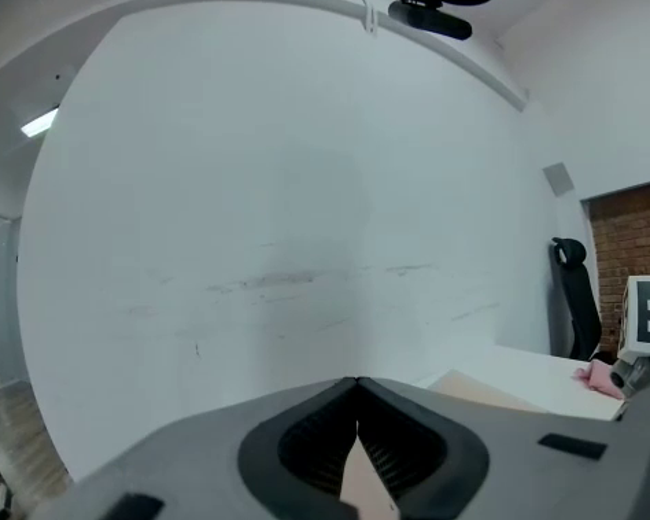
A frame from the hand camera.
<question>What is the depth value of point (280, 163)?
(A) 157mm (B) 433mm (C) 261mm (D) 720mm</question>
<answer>B</answer>
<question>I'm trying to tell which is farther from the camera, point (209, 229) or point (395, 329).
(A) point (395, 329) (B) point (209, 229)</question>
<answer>A</answer>
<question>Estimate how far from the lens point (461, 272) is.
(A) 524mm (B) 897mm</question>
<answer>A</answer>
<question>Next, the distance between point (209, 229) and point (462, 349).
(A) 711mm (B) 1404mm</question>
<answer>A</answer>
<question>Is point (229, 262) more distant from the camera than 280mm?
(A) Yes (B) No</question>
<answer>A</answer>
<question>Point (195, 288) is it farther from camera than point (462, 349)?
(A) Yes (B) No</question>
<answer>B</answer>
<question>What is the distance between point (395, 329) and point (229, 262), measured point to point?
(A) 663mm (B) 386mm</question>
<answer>B</answer>
